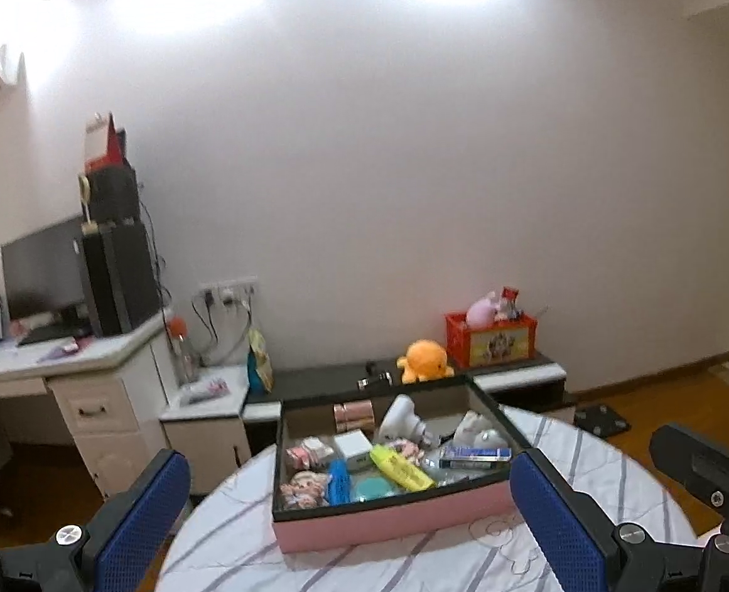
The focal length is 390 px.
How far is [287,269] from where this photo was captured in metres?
1.47

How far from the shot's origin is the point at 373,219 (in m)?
1.47

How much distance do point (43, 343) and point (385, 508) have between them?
156.0 centimetres

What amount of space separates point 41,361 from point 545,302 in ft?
6.57

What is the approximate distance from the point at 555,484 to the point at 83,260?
1374 millimetres

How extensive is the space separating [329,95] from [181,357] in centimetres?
115.4

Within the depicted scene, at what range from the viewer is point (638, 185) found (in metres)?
1.57

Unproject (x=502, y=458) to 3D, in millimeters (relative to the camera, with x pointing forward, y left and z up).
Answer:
(363, -147, -167)

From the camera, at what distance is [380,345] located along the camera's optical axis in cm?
157.0

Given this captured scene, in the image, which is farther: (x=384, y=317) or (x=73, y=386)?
(x=384, y=317)

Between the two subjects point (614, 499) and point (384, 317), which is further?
point (384, 317)

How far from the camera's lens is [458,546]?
306 mm

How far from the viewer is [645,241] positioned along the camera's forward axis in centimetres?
163.6

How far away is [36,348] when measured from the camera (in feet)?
3.61

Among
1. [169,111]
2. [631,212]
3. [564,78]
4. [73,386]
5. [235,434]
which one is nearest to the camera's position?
[73,386]

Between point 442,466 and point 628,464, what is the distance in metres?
0.25

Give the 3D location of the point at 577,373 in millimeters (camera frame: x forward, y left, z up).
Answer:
(1727, -1089, -365)

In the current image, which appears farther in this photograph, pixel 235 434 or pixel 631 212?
pixel 631 212

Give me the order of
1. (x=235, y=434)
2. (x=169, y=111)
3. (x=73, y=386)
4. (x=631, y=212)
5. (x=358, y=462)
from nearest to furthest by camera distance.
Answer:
1. (x=358, y=462)
2. (x=73, y=386)
3. (x=235, y=434)
4. (x=169, y=111)
5. (x=631, y=212)

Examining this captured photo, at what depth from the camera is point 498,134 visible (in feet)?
4.77

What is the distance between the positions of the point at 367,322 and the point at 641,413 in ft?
4.93

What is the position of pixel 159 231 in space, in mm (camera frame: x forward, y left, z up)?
(1376, 808, 274)

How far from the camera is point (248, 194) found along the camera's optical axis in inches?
54.90
